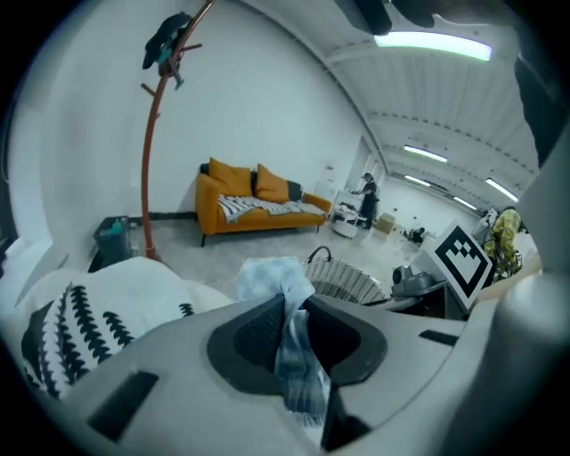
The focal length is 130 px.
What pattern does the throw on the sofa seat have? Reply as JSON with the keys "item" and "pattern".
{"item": "throw on the sofa seat", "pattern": "black and white stripes"}
Compared with pixel [388, 126], is the basket at [346, 277] closer to the camera? Reply YES or NO.
YES
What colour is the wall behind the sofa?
The wall behind the sofa is white.
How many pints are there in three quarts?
Six pints
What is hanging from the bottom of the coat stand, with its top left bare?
The top of the coat stand isn't bare; something dark is hanging up there.
Tell me whether the orange sofa at [258, 219] is closer to the camera than pixel [360, 183]. Reply YES or NO.
YES
Please report the distance between the lens and the spot at [288, 306].
Maybe 0.10 metres.
